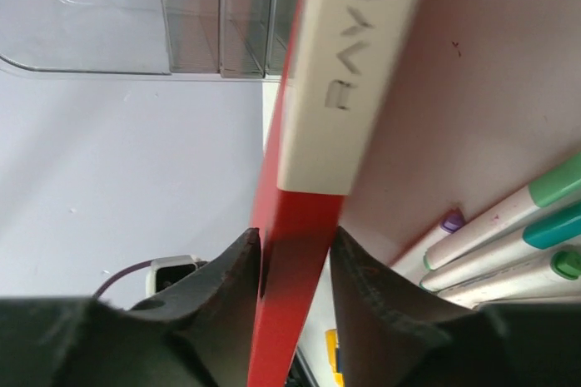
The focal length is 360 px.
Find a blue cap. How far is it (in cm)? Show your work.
Pixel: (578, 218)
Edges: (557, 212), (569, 238)
Apparent size = sqrt((569 - 557)^2 + (238 - 212)^2) = 29 px
Actual size: about 1.2 cm
Depth = focal length * actual size / apparent size = 360 * 1.2 / 29 = 14.9 cm
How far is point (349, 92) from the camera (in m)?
0.093
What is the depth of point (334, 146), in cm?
10.2
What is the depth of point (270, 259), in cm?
12.5
